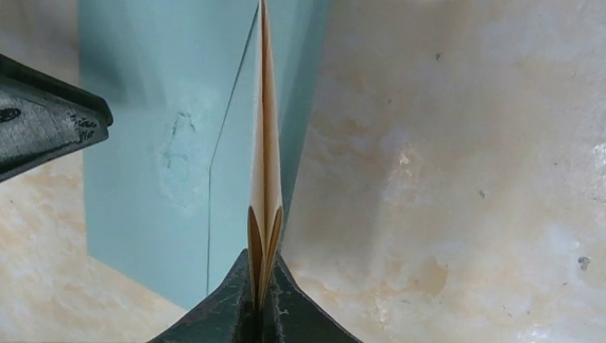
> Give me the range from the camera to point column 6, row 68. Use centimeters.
Estimated at 18.8 centimeters.
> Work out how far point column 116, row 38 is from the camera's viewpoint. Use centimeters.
21.0 centimeters, roughly.
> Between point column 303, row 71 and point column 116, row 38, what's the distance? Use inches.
About 3.7 inches.
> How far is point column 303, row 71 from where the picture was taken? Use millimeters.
Maybe 183 millimeters.
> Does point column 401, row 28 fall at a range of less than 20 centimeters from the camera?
yes
